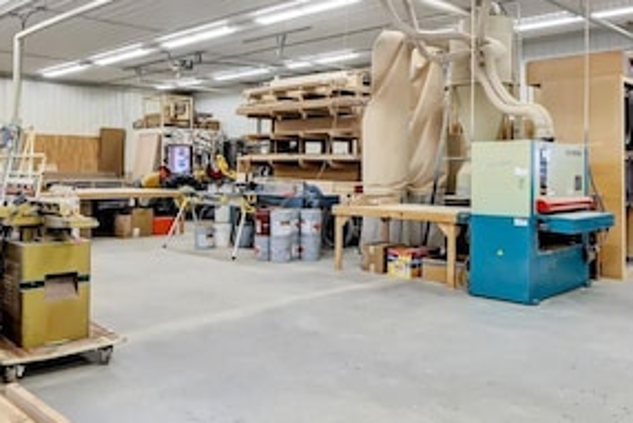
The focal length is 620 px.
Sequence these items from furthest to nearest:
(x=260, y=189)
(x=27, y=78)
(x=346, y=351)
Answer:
(x=27, y=78), (x=260, y=189), (x=346, y=351)

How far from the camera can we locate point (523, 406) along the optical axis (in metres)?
3.12

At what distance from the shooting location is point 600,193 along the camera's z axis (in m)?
6.70

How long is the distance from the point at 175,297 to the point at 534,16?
24.5 ft

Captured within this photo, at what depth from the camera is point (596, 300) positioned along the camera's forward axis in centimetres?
557

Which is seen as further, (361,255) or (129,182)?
(129,182)

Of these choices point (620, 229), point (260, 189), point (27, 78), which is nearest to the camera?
point (620, 229)

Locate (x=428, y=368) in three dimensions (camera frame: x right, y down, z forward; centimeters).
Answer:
(69, 95, 374)

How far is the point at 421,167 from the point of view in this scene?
724 cm

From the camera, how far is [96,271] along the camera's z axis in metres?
7.23

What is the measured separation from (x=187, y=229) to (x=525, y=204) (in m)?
7.49

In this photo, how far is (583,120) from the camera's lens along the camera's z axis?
22.1 ft

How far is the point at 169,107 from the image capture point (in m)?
13.8

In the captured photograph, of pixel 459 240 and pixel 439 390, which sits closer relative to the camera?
pixel 439 390

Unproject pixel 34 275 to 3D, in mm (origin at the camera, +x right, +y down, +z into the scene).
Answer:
(-1601, 360, 3701)

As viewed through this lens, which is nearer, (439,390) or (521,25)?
(439,390)

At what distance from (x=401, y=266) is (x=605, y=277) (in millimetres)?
2265

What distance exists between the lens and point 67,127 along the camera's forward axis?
668 inches

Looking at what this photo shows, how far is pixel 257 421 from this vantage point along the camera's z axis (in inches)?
119

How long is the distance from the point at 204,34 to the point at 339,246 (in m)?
5.93

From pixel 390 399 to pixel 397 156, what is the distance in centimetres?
428

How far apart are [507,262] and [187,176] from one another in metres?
6.75

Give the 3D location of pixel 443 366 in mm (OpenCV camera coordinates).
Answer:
(795, 944, 3776)
